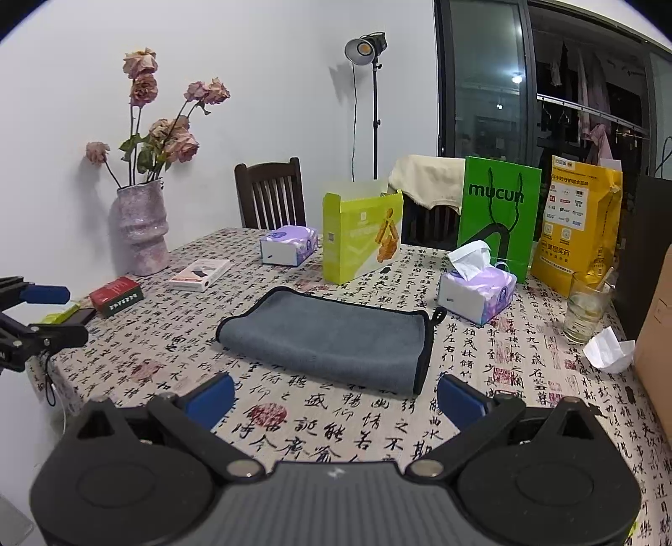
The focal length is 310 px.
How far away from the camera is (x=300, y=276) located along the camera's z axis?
0.672m

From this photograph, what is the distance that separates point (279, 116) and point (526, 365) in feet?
4.486

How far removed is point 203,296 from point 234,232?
0.488 metres

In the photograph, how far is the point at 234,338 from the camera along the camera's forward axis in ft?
1.384

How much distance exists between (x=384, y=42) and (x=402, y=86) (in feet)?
1.086

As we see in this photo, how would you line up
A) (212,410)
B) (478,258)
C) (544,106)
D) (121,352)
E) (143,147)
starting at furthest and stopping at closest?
1. (544,106)
2. (143,147)
3. (478,258)
4. (121,352)
5. (212,410)

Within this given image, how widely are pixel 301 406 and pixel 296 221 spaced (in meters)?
1.226

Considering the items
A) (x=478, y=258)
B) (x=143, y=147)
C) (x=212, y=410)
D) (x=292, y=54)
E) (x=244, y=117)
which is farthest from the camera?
(x=292, y=54)

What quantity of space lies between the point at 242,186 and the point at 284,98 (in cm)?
53.6

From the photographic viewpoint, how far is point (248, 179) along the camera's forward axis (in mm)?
1109

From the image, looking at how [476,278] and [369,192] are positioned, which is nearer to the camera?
[476,278]

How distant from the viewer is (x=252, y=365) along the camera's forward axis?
16.09 inches

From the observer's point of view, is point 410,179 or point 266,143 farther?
point 410,179

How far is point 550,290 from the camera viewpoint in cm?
60.0

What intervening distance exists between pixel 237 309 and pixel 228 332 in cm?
12.6

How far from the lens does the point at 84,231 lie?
58.4 cm

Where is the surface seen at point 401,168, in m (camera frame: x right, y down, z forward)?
(0.312, -0.656, 1.401)

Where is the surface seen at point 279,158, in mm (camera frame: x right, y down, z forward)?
(-265, -661, 1308)

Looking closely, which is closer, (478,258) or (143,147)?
(478,258)

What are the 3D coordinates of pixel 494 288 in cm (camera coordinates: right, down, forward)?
(26.1, -2.3, 47.2)

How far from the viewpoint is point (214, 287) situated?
0.629 m

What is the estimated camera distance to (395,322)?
0.483m

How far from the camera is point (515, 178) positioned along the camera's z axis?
542 mm
